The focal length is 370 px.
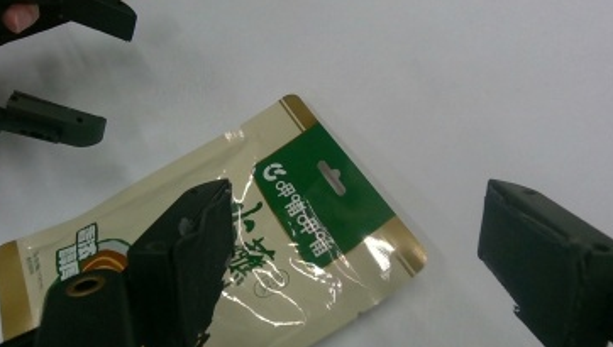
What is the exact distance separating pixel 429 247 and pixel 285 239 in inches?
2.80

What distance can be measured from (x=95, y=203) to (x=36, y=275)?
1.81 inches

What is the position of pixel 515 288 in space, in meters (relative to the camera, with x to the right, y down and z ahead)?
(0.049, 0.027, 0.082)

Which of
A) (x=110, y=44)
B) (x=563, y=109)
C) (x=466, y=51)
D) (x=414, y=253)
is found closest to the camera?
(x=414, y=253)

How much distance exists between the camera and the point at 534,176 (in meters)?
0.189

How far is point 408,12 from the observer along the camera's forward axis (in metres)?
0.263

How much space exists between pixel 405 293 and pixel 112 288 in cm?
13.6

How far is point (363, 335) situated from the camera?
0.162 metres

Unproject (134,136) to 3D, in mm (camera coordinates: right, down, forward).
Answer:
(-108, -23, 239)

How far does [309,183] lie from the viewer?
0.194 metres

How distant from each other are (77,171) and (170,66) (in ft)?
0.308

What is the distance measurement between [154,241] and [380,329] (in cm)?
12.5

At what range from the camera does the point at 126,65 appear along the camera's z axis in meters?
0.275

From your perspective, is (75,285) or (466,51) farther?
(466,51)

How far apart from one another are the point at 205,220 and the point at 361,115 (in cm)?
15.8

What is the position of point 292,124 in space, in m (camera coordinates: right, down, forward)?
(-0.008, -0.029, 0.217)

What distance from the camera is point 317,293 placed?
6.52 inches

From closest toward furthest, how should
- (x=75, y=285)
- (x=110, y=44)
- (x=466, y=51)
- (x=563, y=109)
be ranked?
1. (x=75, y=285)
2. (x=563, y=109)
3. (x=466, y=51)
4. (x=110, y=44)

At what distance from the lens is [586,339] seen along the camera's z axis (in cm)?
6.5

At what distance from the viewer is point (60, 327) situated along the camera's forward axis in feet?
0.184

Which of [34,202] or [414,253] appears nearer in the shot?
[414,253]

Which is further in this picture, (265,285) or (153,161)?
(153,161)

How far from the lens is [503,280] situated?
0.284 feet
